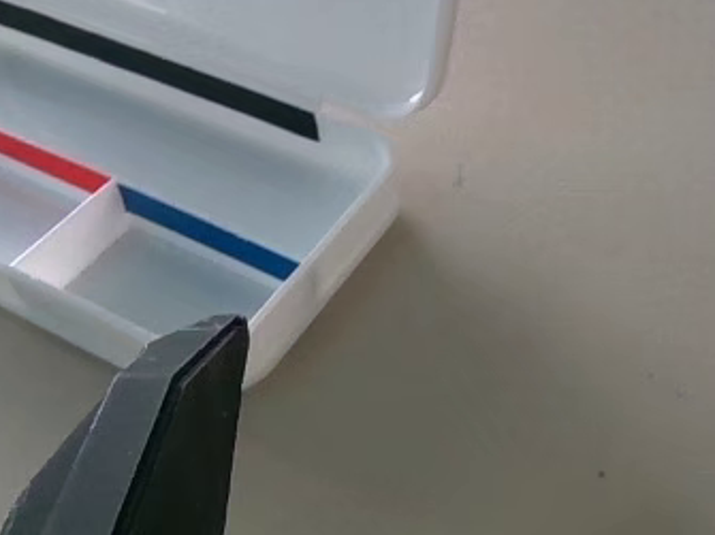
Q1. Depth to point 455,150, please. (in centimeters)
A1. I'd say 25.3 centimeters.

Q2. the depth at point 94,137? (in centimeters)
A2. That's 26.0 centimeters.

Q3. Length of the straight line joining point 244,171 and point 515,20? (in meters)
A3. Just about 0.119 meters.

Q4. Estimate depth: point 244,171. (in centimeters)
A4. Point 244,171 sits about 24.8 centimeters away.

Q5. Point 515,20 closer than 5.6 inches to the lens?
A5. Nope.

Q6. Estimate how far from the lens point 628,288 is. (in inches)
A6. I'd say 8.3 inches.

